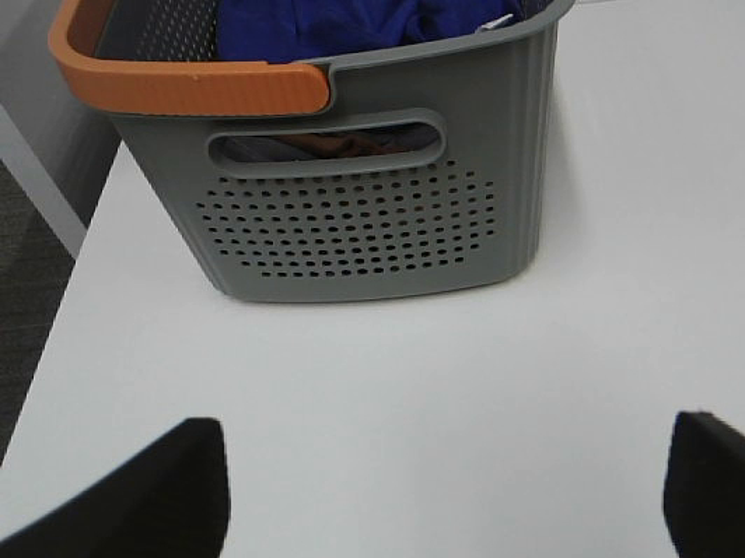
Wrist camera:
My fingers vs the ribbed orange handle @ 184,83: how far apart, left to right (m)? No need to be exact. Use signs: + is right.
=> -0.12
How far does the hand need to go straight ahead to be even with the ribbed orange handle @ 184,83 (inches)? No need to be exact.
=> 9
